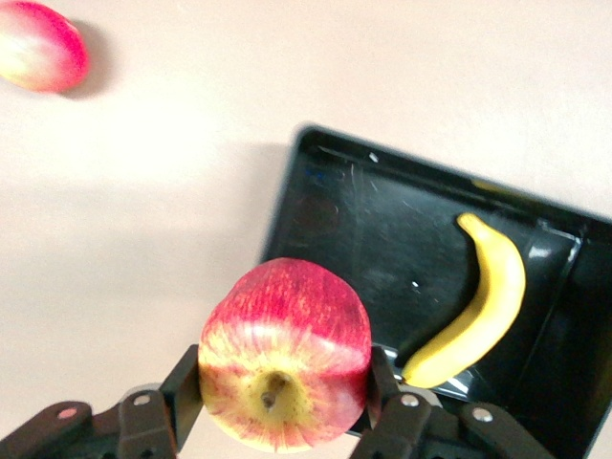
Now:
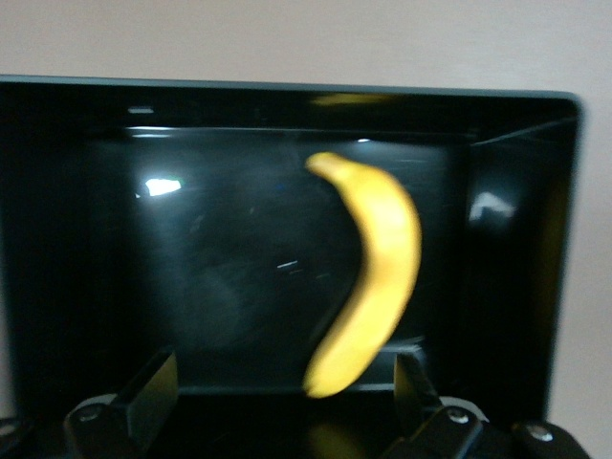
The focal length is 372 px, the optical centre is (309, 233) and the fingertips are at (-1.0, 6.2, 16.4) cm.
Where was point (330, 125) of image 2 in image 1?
[482, 194]
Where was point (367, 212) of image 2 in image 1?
[493, 267]
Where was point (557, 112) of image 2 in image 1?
out of view
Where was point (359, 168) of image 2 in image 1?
[495, 234]
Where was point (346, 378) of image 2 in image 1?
[437, 380]
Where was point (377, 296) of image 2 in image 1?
[479, 328]
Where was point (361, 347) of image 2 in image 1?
[457, 361]
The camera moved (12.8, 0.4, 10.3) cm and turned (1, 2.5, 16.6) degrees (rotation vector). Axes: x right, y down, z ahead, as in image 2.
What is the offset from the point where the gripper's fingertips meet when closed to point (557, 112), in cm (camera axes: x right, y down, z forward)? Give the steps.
In image 1: out of view, so can't triangulate
Depth ≈ 21.8 cm
Right of the camera ≈ 14.8 cm
Down from the camera ≈ -7.2 cm
Offset = (right, down, depth) - fingertips = (14.8, -7.2, 21.8) - (-1.0, 6.2, 16.4) = (15.8, -13.4, 5.4) cm
Between the fingers? no
